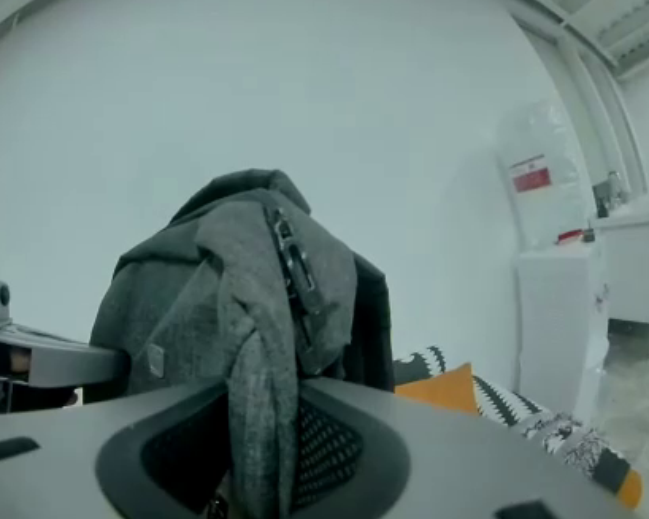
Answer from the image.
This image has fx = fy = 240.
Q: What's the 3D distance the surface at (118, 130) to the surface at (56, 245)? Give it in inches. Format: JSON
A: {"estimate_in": 17.7}
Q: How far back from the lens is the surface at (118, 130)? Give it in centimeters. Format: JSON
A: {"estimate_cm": 53.7}
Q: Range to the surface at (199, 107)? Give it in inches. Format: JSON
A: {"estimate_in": 24.2}
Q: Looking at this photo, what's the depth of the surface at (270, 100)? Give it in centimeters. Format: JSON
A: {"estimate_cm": 68.0}
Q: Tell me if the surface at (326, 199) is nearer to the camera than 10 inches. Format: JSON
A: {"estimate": false}
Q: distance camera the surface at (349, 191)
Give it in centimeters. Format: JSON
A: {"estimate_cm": 73.6}
